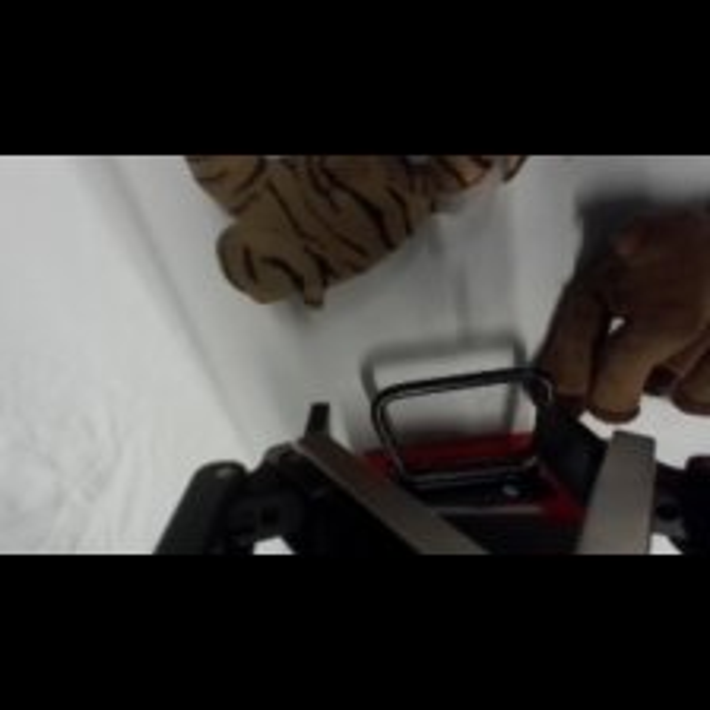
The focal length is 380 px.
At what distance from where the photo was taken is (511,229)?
0.211 meters

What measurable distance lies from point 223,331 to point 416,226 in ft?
0.430

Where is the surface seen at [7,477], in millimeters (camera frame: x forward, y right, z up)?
(272, -248, -84)

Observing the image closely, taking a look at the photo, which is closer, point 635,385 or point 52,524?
point 635,385

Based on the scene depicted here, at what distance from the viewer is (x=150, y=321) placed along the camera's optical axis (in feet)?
0.746

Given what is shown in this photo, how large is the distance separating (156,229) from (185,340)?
0.212 feet

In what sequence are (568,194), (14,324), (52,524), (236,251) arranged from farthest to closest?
(52,524)
(14,324)
(568,194)
(236,251)

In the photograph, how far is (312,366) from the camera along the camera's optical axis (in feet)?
0.798

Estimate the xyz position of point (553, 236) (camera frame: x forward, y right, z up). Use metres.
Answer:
(0.213, 0.109, 0.069)

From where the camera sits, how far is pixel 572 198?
20.5 cm

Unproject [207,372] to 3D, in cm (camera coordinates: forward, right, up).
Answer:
(24.3, -9.4, -0.8)

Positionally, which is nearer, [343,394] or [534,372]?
[534,372]

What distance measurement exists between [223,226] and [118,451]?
0.176 meters

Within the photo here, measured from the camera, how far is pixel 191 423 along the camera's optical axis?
259 mm

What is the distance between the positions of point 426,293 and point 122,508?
0.892 ft

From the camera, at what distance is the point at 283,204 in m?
0.165

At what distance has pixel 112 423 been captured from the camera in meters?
0.257

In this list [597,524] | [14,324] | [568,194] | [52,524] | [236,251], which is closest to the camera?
[597,524]

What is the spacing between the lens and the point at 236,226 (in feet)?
0.439

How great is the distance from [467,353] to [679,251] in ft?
0.367

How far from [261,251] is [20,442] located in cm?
25.0

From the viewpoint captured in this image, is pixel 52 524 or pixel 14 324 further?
pixel 52 524

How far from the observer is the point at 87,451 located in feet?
0.870
